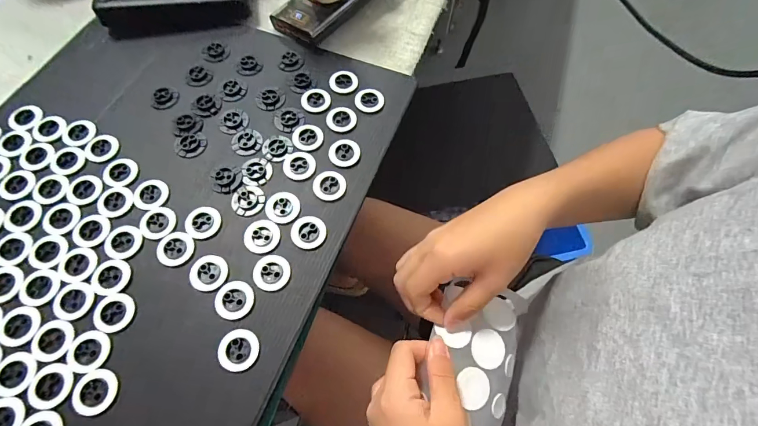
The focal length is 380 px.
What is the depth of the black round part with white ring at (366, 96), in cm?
37.0
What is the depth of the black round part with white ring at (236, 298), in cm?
28.5
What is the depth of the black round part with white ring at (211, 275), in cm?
29.3
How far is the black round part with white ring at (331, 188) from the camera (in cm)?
32.9
